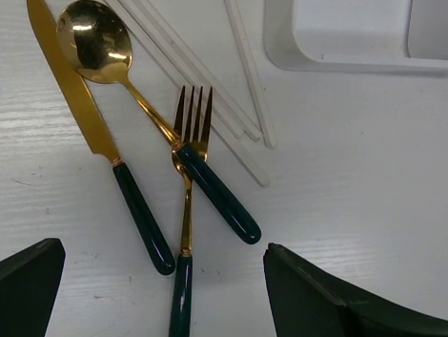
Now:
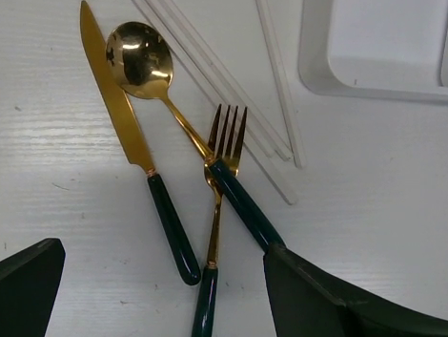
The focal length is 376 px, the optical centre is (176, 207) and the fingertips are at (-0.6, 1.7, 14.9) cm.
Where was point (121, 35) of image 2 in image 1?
[71, 16]
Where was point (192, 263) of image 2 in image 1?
[165, 252]
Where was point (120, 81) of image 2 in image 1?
[75, 66]
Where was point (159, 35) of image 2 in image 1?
[114, 14]
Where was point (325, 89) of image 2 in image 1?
[292, 64]
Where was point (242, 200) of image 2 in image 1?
[214, 186]
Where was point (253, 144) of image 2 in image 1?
[220, 126]
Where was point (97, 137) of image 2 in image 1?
[56, 128]
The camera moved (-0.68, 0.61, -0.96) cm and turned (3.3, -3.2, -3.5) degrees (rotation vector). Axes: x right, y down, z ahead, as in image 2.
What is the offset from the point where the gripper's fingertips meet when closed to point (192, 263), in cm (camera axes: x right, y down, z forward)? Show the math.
In image 1: (165, 252)
Lens distortion: small
Without the rotation = (165, 252) rotated by (-3.3, 3.2, 3.5) degrees = (183, 274)
Shift in y = 274 − 263 = 11 px
Pixels from centre = 274 − 207 = 67 px
Depth = (focal length × move down − pixels from centre × move ahead) ÷ shift = (376 × 0.61 − 67 × (-0.96)) ÷ 11 = (229.36 − (-64.32)) ÷ 11 = 293.68 ÷ 11 = 26.7 cm
Right of the camera = (x − centre x) × depth ÷ focal length = (192 − 176) × 26.7 ÷ 376 = 1.1 cm
Down from the camera = (y − centre y) × depth ÷ focal length = (263 − 207) × 26.7 ÷ 376 = 4.0 cm
From the fingertips = (right, down, depth) − fingertips = (1.1, 4.0, 26.7) − (-0.6, 1.7, 14.9) = (1.7, 2.3, 11.8) cm
Between the fingers? no
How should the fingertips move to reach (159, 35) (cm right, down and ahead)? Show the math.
In image 1: (114, 14)
Lens distortion: small, but the shift is too small to rely on once the turn is undone
Estimated depth ≈ 22.9 cm
Right of the camera = (x − centre x) × depth ÷ focal length = (159 − 176) × 22.9 ÷ 376 = -1.0 cm
Down from the camera = (y − centre y) × depth ÷ focal length = (35 − 207) × 22.9 ÷ 376 = -10.5 cm
From the fingertips = (right, down, depth) − fingertips = (-1.0, -10.5, 22.9) − (-0.6, 1.7, 14.9) = (-0.4, -12.2, 8.0) cm
Between the fingers? no
